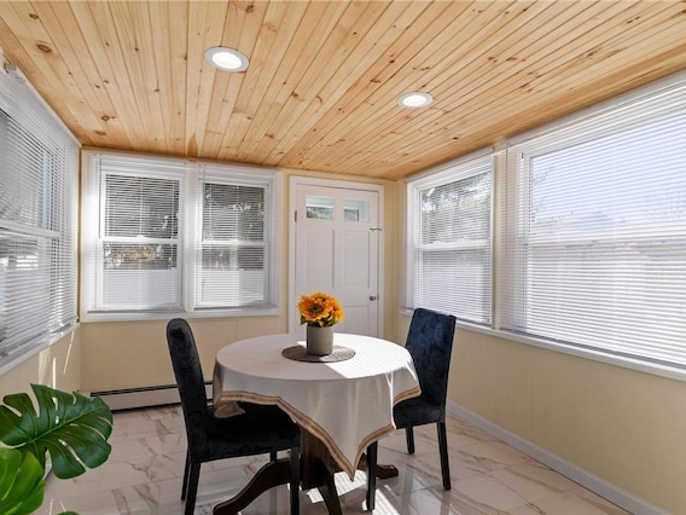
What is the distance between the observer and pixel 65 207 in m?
2.93

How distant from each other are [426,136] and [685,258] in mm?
1748

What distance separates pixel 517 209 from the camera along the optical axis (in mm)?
2934

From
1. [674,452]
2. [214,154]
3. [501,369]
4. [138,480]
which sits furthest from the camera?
[214,154]

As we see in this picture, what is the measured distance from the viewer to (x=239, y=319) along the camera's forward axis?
382 centimetres

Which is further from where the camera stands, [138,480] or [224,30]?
[138,480]

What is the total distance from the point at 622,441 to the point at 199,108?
10.4ft

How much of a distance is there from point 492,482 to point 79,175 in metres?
3.89

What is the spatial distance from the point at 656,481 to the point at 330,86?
107 inches

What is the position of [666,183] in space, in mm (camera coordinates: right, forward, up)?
(1693, 2079, 390)

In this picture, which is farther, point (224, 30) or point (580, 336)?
point (580, 336)

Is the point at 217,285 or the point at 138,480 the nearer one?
the point at 138,480

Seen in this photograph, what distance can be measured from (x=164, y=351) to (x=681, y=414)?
3.69 metres

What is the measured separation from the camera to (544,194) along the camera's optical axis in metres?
2.75

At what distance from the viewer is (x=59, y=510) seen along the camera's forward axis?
207cm

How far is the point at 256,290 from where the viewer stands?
156 inches

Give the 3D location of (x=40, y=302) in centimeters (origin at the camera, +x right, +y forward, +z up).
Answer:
(-190, 240, -28)

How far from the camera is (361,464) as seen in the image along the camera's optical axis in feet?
7.72

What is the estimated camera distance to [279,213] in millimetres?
3945

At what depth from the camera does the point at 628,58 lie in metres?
1.90

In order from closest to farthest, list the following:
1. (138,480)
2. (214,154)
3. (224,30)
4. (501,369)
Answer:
(224,30) < (138,480) < (501,369) < (214,154)

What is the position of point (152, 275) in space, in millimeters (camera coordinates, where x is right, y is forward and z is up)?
(-1765, 3569, -162)

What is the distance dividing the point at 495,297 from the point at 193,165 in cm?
293
